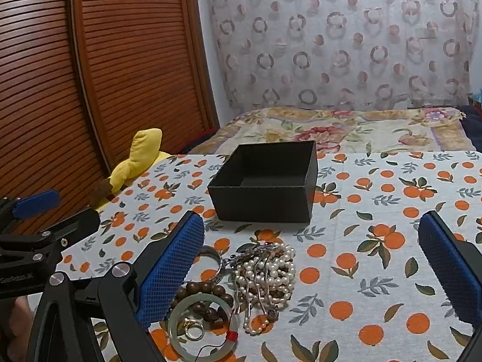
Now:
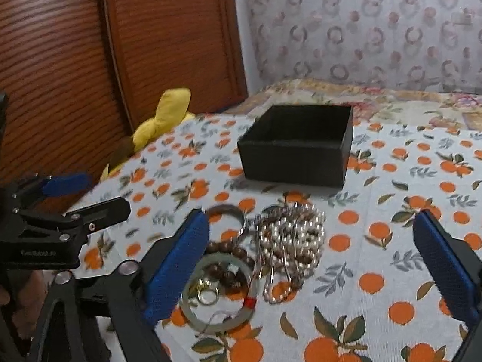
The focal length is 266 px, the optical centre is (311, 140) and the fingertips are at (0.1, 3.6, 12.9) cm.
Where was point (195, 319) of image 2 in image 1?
[186, 353]
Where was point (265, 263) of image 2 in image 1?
[242, 299]
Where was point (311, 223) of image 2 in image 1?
[282, 259]
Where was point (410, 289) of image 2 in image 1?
[378, 313]
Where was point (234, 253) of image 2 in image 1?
[214, 292]
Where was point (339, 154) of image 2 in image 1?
[303, 192]
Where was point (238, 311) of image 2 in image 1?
[222, 344]
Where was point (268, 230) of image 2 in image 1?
[242, 269]
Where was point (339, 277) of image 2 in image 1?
[311, 307]
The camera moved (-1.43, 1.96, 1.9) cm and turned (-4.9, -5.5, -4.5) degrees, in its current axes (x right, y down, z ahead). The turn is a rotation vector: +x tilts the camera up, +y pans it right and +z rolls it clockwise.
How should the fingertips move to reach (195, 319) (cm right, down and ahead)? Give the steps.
Same point in image 1: (186, 353)
Lens distortion: too large to triangulate
Depth ≈ 16.5 cm
Right of the camera ≈ -9.4 cm
Down from the camera ≈ 14.6 cm
Offset = (right, down, depth) - fingertips = (-9.4, 14.6, 16.5) - (0.1, 3.6, 12.9) = (-9.5, 11.0, 3.6) cm
If I closed now, would that point be between the fingertips? no
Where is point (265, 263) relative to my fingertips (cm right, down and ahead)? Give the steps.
Same point in image 1: (242, 299)
Lens distortion: too large to triangulate
Depth ≈ 22.0 cm
Right of the camera ≈ -4.2 cm
Down from the camera ≈ 11.1 cm
Offset = (right, down, depth) - fingertips = (-4.2, 11.1, 22.0) - (0.1, 3.6, 12.9) = (-4.3, 7.5, 9.1) cm
If I closed now, would that point be between the fingertips? no
